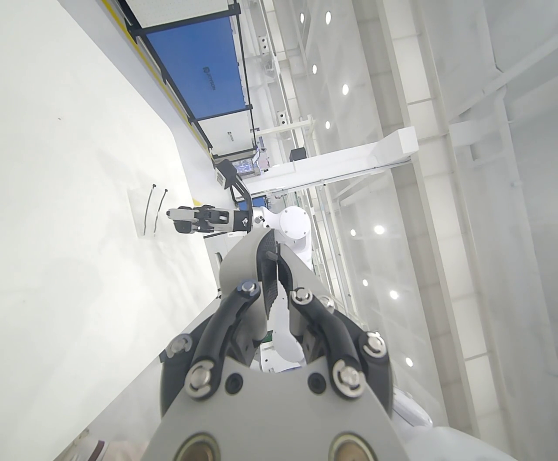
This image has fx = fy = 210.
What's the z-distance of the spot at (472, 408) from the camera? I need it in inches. 90.7 in
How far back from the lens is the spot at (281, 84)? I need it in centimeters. 447.0 cm
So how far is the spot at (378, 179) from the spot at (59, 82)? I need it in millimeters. 3659 mm
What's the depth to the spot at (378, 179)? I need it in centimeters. 322.4 cm
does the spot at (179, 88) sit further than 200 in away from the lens Nope
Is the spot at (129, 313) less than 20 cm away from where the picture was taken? Nope
